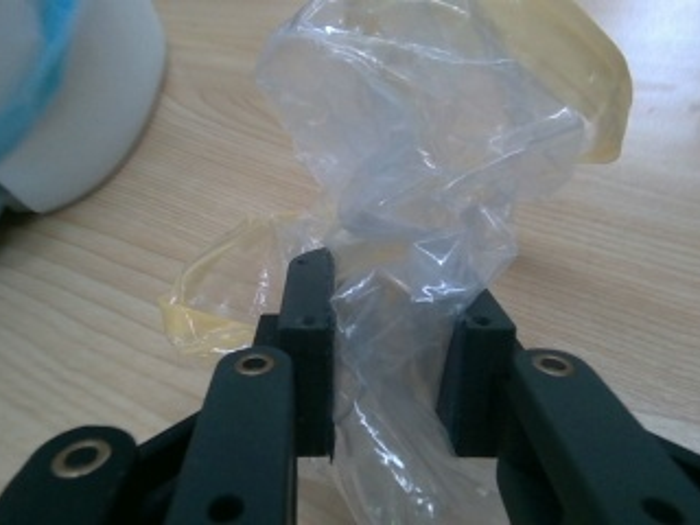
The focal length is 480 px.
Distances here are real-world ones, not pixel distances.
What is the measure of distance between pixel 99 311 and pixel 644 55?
26.5 centimetres

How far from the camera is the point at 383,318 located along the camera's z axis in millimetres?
90

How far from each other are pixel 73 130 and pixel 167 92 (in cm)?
7.8

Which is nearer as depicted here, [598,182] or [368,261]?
[368,261]

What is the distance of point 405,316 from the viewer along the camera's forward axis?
0.089m

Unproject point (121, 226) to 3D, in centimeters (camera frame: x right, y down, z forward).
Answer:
(-10.5, -1.7, 21.5)

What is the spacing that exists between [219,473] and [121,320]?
152 mm

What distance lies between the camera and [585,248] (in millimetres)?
170

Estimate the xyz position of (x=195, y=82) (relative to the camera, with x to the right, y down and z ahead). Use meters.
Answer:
(-0.091, -0.106, 0.276)

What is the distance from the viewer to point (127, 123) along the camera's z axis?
0.237 m

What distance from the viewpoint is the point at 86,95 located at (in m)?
0.208

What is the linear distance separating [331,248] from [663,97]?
18.0cm

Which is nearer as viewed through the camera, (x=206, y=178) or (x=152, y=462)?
(x=152, y=462)

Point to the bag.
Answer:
(438, 187)

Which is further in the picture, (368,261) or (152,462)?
(368,261)

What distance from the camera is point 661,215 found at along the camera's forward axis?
17.2 cm

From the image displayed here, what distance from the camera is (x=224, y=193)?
0.710ft

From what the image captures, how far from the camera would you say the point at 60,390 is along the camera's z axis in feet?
0.558
